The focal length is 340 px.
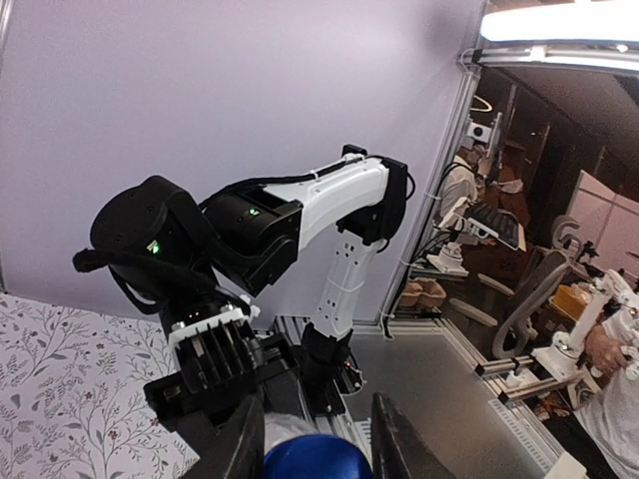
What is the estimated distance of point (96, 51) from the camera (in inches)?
19.30

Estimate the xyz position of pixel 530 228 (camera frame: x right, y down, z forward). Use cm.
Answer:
(259.1, -8.8, 357.3)

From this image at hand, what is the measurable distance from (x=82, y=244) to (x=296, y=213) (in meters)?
0.593

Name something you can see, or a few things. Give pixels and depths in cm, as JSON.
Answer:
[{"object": "blue cap", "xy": [318, 462], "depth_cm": 8.0}]

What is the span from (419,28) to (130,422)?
3.063 ft

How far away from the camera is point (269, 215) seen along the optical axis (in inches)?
11.20

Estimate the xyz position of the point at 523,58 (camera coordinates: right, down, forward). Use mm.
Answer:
(377, -322, 484)

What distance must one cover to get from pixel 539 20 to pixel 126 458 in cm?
92.9

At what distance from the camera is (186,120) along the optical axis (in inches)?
23.43

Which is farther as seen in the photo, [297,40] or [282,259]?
[297,40]

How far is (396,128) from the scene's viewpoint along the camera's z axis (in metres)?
0.710

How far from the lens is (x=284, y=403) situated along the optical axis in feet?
0.591

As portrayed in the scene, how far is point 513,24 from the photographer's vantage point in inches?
17.82

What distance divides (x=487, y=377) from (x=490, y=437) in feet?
0.728

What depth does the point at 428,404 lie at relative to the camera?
649 millimetres

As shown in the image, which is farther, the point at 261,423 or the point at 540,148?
the point at 540,148

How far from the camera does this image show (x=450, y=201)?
80.0cm
